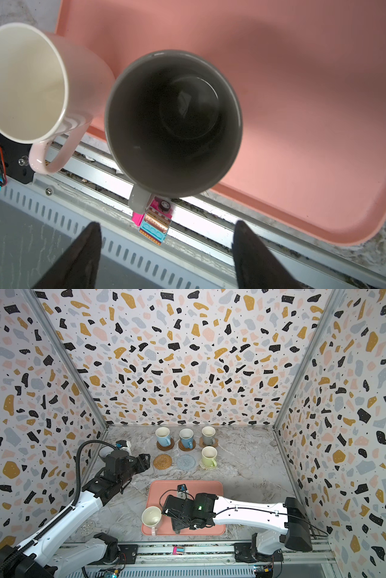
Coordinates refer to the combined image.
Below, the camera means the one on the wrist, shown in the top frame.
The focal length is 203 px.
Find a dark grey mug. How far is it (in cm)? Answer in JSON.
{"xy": [173, 122], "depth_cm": 22.8}
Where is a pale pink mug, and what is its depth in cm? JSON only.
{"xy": [23, 81], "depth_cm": 18.2}
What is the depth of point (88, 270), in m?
0.08
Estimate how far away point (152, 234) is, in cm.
22.0
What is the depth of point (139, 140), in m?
0.16
